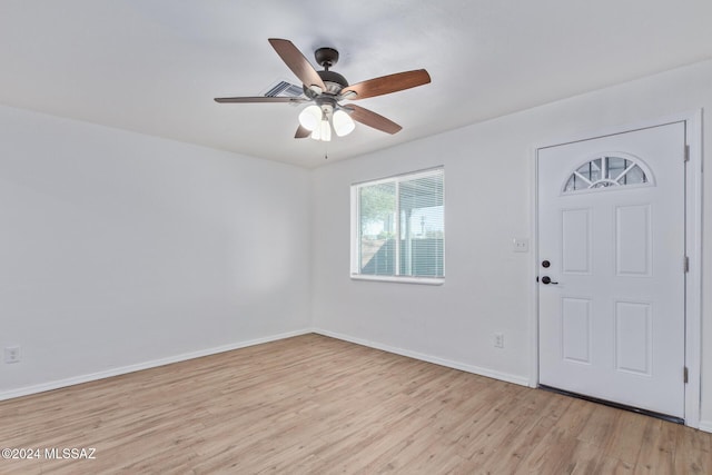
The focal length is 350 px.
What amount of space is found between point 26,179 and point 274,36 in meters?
2.70

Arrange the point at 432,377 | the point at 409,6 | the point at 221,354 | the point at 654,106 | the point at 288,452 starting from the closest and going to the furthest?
1. the point at 409,6
2. the point at 288,452
3. the point at 654,106
4. the point at 432,377
5. the point at 221,354

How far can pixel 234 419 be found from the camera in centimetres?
250

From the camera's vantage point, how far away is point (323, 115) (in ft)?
7.68

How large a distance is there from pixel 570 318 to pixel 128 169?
4.35 meters

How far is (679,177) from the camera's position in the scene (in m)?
2.42

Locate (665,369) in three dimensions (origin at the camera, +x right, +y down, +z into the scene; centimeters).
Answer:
(216, 92, 244)

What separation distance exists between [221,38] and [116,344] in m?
3.07

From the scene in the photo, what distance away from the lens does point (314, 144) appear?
159 inches

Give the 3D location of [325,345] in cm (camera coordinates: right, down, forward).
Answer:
(-39, 137, 444)

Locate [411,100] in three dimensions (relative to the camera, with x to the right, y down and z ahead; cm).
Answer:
(45, -112, 288)

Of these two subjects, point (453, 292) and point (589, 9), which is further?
point (453, 292)

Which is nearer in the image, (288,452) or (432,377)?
(288,452)

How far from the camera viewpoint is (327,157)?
4641mm

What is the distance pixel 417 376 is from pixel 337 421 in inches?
43.9

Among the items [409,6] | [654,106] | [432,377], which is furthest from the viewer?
[432,377]

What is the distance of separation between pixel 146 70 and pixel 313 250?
127 inches

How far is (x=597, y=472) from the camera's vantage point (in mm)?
1901

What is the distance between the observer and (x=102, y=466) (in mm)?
1962

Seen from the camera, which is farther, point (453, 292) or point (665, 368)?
point (453, 292)

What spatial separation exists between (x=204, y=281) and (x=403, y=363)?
2444 mm

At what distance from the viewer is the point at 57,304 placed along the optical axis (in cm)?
316

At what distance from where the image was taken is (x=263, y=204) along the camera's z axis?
4664 mm
